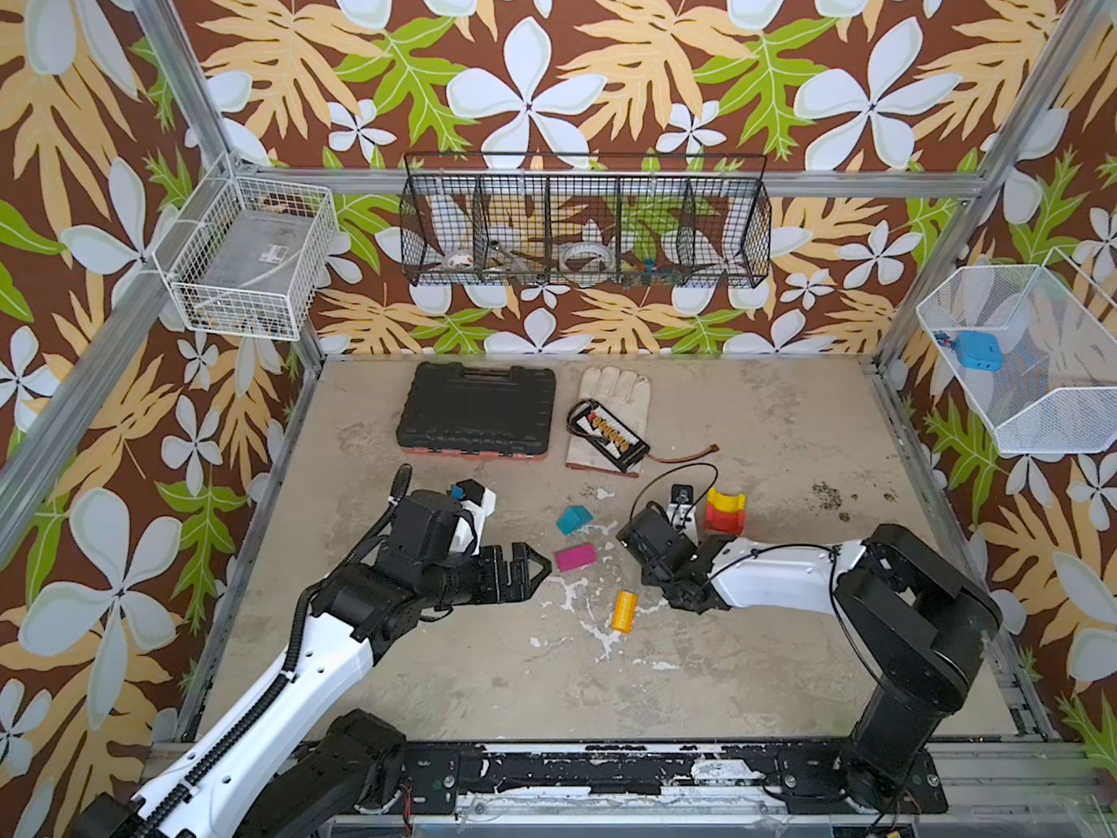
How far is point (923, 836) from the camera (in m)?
0.722
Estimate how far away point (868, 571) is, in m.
0.525
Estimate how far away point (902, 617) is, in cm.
48.1
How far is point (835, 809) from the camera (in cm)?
73.4
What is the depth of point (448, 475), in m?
1.055
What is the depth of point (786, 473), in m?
1.059
